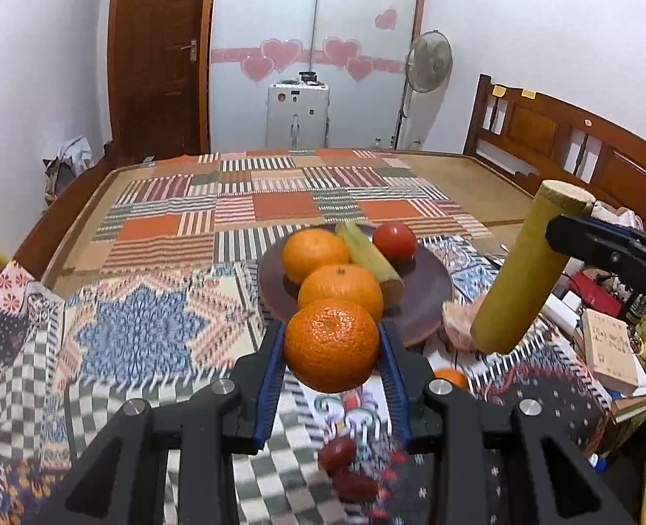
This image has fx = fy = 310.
How much distance separates the camera from the surface at (354, 261)? Tell me briefly.
Somewhere near 295 mm.
How much distance separates the camera from the surface at (451, 77)? Tell me briefly.
Somewhere near 1606 mm.
How much distance separates the camera from the surface at (408, 503)? Tell me briefly.
Somewhere near 144 mm.
How much distance separates the camera from the surface at (208, 209)? Tell me briefly.
Somewhere near 818 mm.
